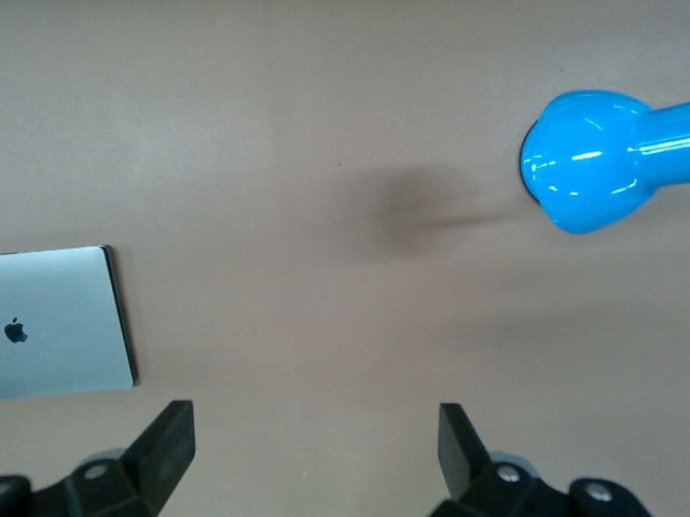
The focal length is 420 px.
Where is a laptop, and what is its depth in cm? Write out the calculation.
Location: (63, 336)
Opposite edges: (57, 250), (68, 392)
Span in pixels = √((68 - 57)² + (392 - 250)²) = 142 px
Physical span ≈ 21.1 cm
Depth = focal length · physical span / span in pixels = 420 · 21.1 / 142 = 62.4 cm
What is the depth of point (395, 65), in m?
0.53
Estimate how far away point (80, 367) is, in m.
0.60
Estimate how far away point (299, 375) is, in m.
0.61
